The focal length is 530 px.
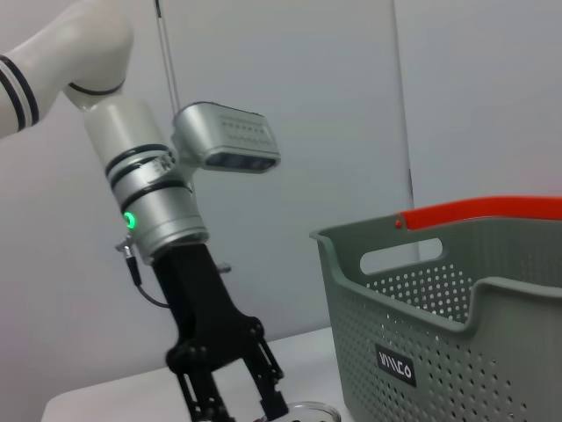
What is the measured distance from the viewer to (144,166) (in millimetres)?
471

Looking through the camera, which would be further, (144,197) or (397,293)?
(397,293)

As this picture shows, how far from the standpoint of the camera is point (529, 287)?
11.11 inches

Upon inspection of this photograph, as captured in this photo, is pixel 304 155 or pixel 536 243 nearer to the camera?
pixel 536 243

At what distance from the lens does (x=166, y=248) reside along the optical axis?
456 millimetres

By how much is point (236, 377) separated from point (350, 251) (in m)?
0.245

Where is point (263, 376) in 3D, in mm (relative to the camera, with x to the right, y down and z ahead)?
(-20, 142, 464)

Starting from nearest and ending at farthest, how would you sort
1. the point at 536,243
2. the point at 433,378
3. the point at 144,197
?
1. the point at 433,378
2. the point at 144,197
3. the point at 536,243

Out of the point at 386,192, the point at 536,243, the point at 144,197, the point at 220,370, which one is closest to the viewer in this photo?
the point at 144,197

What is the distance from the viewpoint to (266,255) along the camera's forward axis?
81.7 centimetres

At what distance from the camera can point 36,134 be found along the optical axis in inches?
28.36

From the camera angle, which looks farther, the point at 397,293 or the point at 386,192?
the point at 386,192

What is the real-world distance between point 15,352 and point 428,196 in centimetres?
64.2

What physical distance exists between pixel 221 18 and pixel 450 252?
1.485 feet

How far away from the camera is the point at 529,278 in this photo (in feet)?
1.993

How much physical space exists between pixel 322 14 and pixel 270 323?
47.7cm

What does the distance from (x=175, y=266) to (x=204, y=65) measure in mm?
406

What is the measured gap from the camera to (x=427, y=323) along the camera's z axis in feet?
1.200

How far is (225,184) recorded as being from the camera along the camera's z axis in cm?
79.1

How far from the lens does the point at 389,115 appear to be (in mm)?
847

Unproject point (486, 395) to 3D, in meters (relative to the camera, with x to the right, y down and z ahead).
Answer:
(0.125, 0.114, 0.336)

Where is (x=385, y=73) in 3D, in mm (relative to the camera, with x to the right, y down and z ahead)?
(156, -219, 838)

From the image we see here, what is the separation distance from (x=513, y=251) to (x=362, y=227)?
0.179 m
